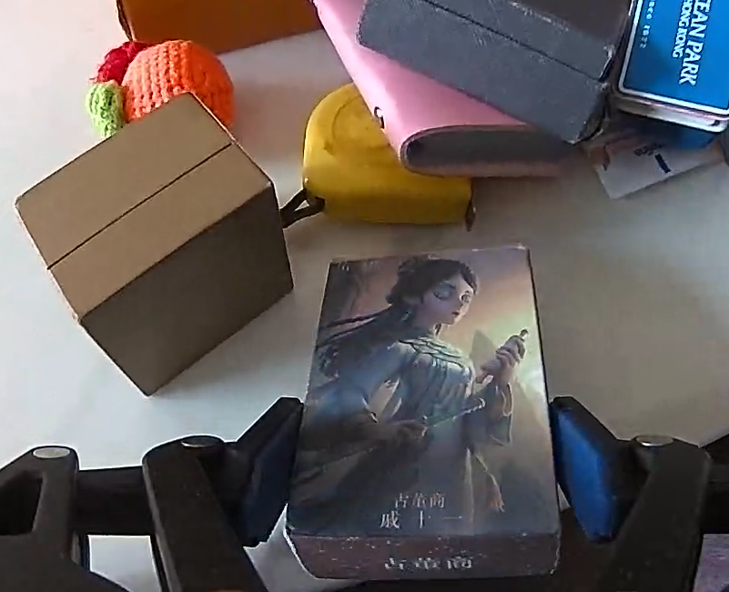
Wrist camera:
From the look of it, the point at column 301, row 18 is 253 mm from the camera.
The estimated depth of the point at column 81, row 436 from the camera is 187 mm.
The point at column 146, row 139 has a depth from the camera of 164 mm.
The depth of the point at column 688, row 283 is 209 mm.
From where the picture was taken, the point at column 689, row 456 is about 90 mm away.
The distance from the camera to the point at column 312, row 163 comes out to 207 mm.
